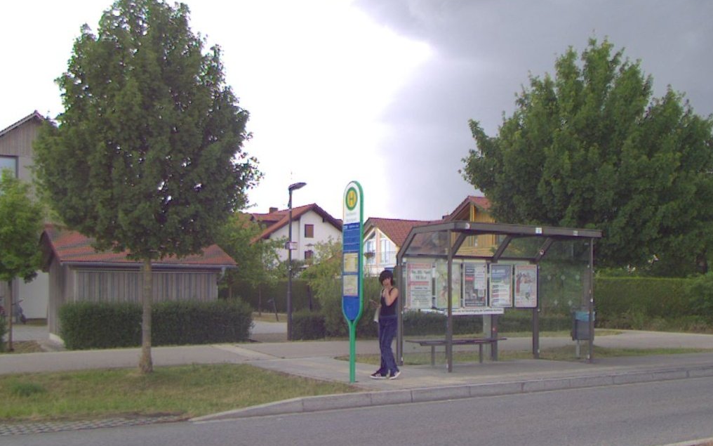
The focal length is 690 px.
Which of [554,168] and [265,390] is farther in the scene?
[554,168]

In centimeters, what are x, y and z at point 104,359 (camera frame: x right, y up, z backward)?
(-502, -261, -1332)

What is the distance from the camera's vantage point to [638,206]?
49.6ft

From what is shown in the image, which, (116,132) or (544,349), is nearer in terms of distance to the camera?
(116,132)

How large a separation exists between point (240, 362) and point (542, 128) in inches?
329

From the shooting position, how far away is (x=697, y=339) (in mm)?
19285

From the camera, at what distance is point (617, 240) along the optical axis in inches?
613

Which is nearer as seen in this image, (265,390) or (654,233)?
(265,390)

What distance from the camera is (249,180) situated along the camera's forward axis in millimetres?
12046

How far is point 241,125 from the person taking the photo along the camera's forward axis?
1275 cm

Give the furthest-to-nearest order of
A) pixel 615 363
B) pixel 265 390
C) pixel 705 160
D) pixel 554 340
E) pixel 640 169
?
pixel 554 340 → pixel 705 160 → pixel 640 169 → pixel 615 363 → pixel 265 390

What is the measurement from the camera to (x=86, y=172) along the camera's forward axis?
10880mm

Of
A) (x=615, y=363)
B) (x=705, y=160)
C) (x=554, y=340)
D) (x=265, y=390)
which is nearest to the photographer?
(x=265, y=390)

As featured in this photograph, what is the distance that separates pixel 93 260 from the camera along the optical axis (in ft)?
60.4

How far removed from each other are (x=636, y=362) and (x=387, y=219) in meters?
45.3

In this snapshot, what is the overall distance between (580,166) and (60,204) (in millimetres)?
10681

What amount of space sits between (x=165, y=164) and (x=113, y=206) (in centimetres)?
107

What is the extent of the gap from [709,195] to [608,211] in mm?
2023

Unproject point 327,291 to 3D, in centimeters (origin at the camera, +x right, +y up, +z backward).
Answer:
(-86, -189, -1970)

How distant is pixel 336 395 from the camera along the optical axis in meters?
8.93

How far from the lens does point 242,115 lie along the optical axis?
1201cm

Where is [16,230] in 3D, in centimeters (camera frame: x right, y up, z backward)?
(-994, -20, -1957)

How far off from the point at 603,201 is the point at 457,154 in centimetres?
351
